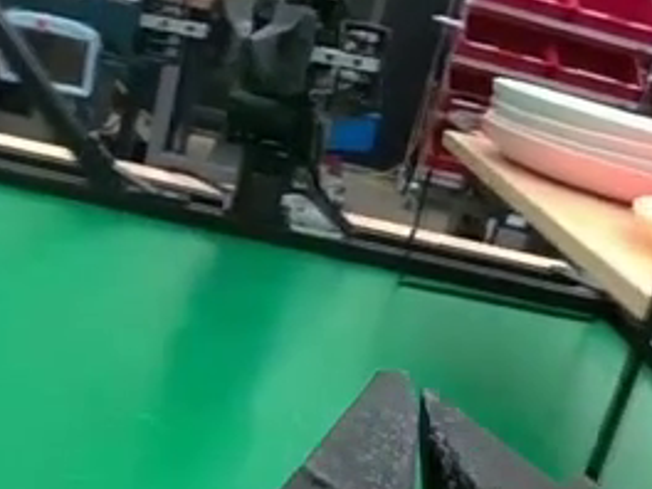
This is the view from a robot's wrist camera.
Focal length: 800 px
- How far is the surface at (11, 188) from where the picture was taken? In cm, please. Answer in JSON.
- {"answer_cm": 70.4}
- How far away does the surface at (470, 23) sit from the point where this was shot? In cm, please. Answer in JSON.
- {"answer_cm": 394.3}
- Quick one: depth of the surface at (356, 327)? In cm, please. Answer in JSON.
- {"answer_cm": 60.4}
